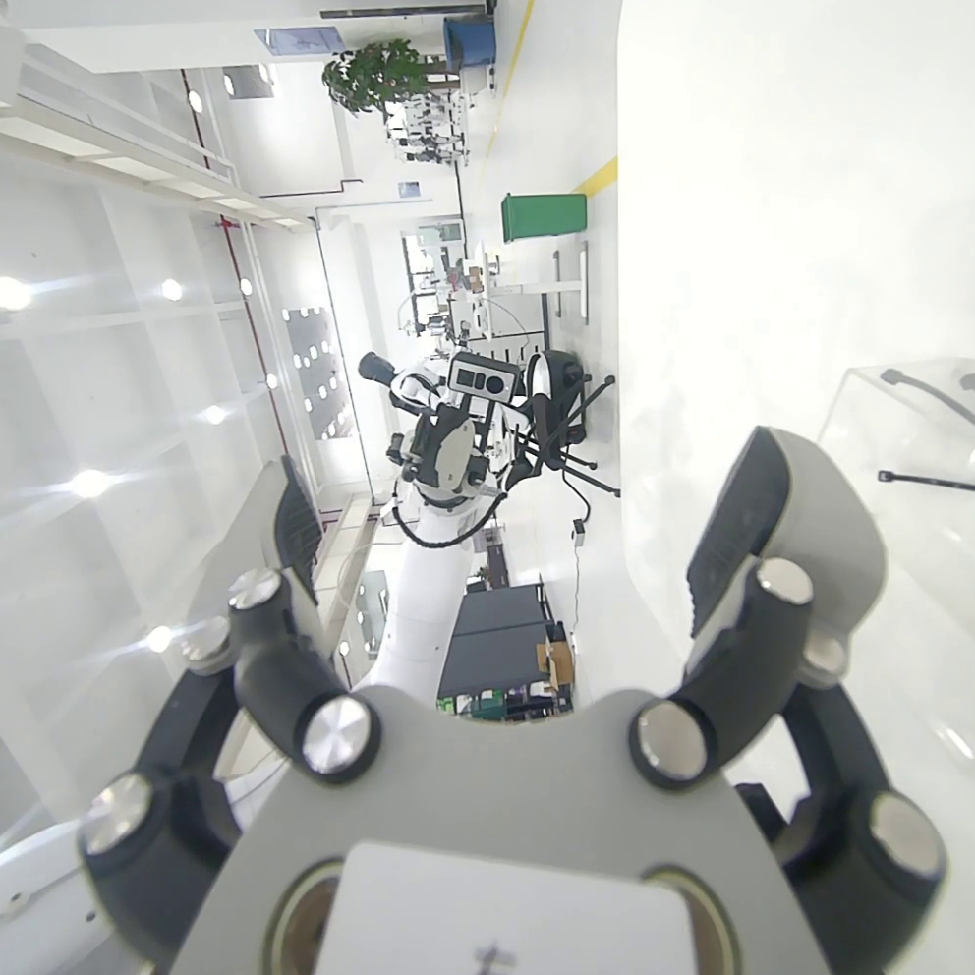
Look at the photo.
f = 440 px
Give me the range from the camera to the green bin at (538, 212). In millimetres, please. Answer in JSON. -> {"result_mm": 2408}
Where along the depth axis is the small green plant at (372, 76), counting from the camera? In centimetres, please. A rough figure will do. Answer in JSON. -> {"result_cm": 441}
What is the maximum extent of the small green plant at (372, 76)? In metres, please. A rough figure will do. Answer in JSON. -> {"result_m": 1.04}
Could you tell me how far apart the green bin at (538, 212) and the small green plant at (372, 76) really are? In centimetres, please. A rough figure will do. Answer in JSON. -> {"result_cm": 345}
